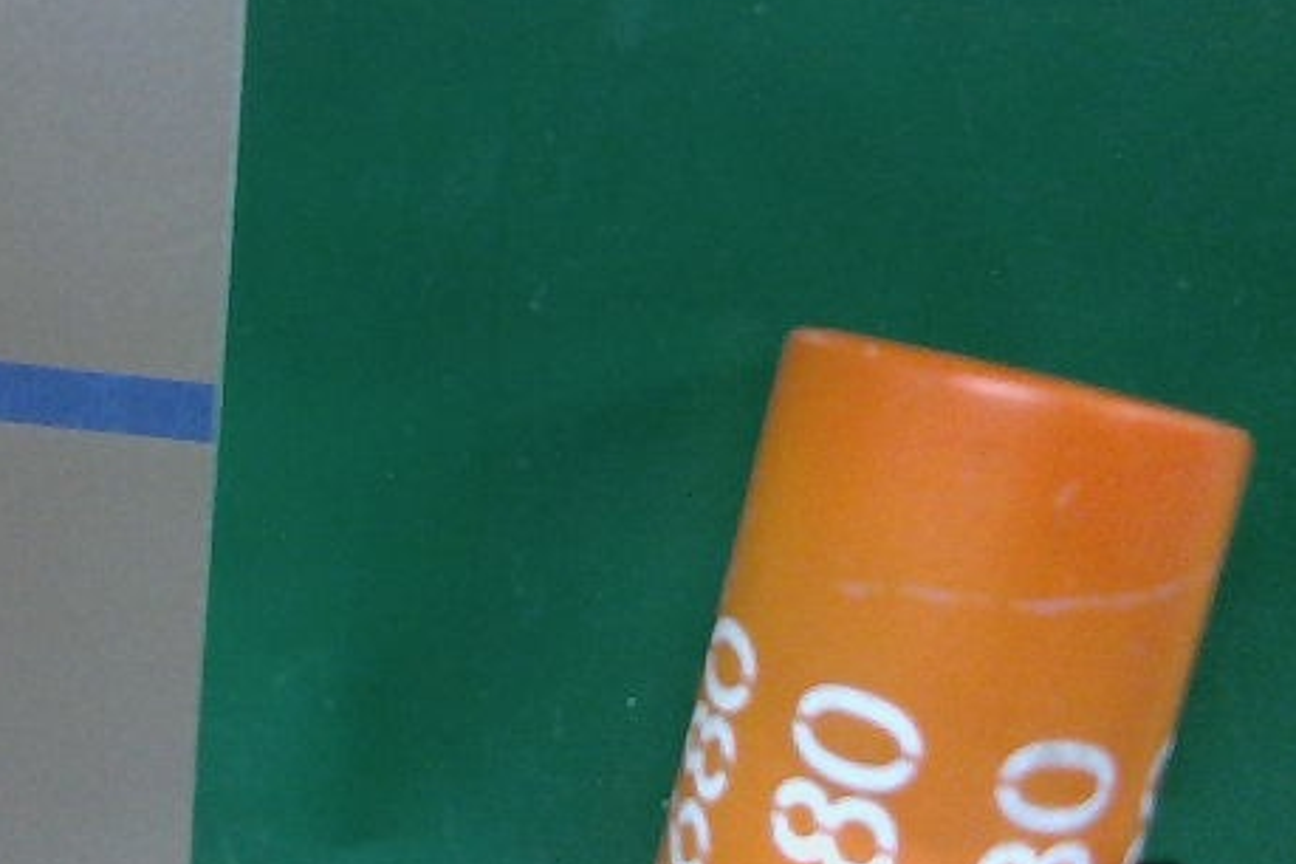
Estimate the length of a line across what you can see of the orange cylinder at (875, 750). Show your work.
Actual size ≈ 4.4 cm
Edge pixels: (699, 705), (1147, 819)
Size in the image = √((1147 − 699)² + (819 − 705)²) = 462 px
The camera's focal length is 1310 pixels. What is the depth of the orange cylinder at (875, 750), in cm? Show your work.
Distance from the camera = focal length × actual size / size in the image = 1310 × 4.4 / 462 = 12.5 cm
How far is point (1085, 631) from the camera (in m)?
0.117
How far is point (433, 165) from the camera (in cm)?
14.8
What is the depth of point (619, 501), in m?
0.153
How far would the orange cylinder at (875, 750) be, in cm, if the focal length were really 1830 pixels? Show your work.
Distance from the camera = focal length × actual size / size in the image = 1830 × 4.4 / 462 = 17.4 cm
